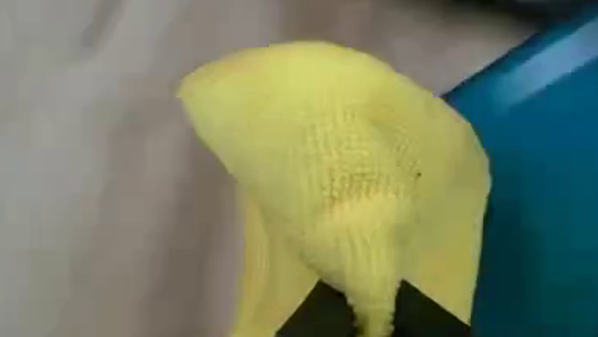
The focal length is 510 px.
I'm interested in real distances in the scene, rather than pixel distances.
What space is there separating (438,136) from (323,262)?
0.153 feet

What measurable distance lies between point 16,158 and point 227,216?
0.11 m

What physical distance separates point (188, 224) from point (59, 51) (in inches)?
5.42

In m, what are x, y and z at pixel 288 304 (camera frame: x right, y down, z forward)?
(-0.002, 0.026, 0.096)

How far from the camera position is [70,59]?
31.7cm

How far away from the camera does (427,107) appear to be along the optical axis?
0.386 feet

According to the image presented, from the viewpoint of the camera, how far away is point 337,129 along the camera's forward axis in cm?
9.9

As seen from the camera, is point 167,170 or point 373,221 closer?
point 373,221

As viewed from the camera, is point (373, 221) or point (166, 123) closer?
point (373, 221)

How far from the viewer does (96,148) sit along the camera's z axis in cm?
28.4

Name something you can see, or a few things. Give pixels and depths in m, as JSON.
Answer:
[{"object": "cloth", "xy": [365, 293], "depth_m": 0.084}]

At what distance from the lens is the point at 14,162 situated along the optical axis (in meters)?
0.26

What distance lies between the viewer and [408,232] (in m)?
0.10

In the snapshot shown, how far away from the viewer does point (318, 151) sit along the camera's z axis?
3.79 inches

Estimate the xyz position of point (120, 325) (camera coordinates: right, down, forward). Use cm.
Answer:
(-8.0, 7.1, 22.9)

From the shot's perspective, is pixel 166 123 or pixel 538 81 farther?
pixel 166 123

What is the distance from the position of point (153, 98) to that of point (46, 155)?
75 mm

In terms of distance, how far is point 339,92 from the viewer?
105mm
